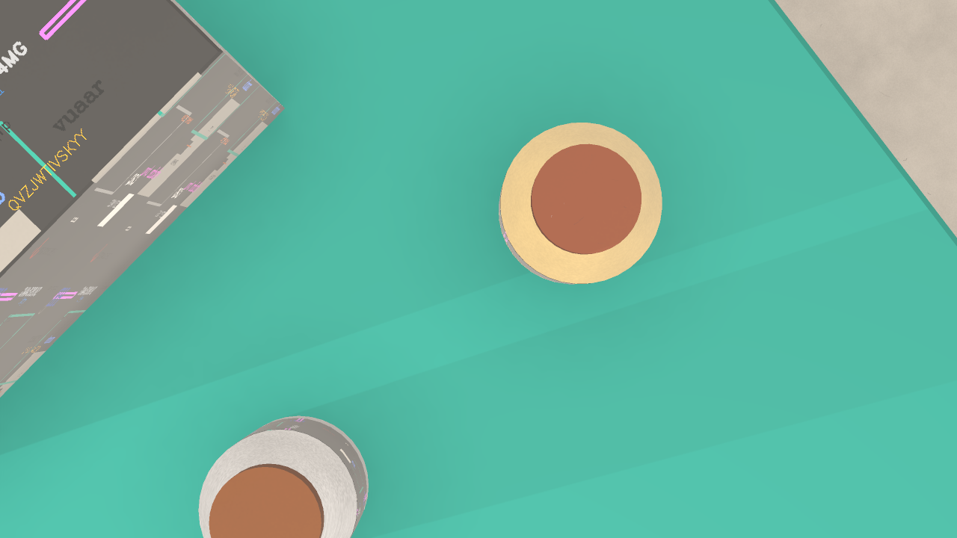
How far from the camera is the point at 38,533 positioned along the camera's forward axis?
82.8cm

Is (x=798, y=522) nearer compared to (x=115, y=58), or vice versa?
(x=115, y=58)

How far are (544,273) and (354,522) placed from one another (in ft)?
0.293

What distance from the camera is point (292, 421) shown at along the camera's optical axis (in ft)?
2.609

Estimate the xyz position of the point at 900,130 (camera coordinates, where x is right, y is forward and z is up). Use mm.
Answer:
(273, 1688, 90)

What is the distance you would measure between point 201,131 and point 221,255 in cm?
12.2

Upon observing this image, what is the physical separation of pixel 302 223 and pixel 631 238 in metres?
0.137

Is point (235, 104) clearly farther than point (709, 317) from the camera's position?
No

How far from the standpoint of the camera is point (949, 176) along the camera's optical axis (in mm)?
1687

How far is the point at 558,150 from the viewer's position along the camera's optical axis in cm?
73.1

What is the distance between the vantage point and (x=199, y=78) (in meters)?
0.631

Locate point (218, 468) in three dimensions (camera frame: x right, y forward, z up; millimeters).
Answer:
(-73, 731, -56)

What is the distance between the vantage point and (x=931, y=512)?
828mm

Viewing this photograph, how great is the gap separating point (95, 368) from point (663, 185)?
0.189 meters

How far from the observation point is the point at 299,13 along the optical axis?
82.9 cm

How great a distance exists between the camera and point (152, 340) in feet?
2.718

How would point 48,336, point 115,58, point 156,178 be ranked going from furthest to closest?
point 48,336 > point 156,178 > point 115,58
